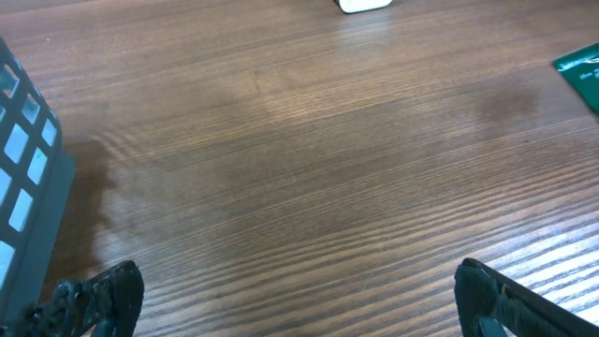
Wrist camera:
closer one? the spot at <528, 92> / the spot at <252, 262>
spot at <252, 262>

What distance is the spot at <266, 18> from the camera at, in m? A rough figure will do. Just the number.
0.44

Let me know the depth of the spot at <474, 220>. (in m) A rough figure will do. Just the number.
0.23

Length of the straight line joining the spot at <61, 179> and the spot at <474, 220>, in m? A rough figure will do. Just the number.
0.33

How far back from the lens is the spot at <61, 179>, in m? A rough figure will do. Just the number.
0.24

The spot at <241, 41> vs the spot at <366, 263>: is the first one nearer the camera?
no

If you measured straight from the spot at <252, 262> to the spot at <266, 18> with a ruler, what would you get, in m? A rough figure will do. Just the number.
0.36

